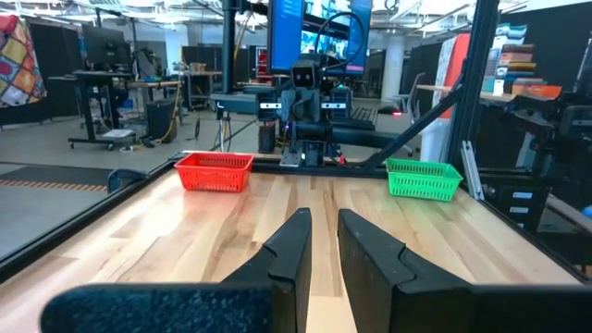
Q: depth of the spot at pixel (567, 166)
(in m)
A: Around 0.716 metres.
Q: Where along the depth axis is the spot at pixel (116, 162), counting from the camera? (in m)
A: Somewhere near 3.284 metres.
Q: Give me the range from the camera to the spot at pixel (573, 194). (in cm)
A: Somewhere near 73.5 centimetres.
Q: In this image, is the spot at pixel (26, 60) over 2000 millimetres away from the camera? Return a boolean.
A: True
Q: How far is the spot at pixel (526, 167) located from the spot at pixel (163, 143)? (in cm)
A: Best guess: 407.5 centimetres.
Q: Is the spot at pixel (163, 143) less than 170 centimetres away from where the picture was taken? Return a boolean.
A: False
